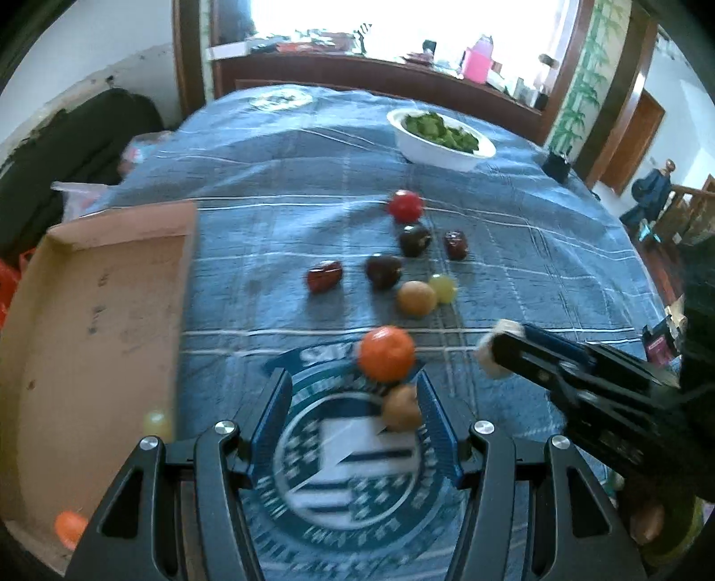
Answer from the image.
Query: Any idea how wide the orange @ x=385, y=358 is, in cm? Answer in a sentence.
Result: Side to side, the width of the orange @ x=385, y=358 is about 3.3cm.
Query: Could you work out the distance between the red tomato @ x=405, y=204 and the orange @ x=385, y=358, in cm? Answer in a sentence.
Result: The distance from the red tomato @ x=405, y=204 to the orange @ x=385, y=358 is 15.3cm.
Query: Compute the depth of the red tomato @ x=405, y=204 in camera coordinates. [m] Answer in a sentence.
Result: The red tomato @ x=405, y=204 appears at a camera distance of 0.242m.
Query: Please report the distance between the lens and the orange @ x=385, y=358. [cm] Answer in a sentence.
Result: From the viewpoint of this photo, the orange @ x=385, y=358 is 15.5cm away.
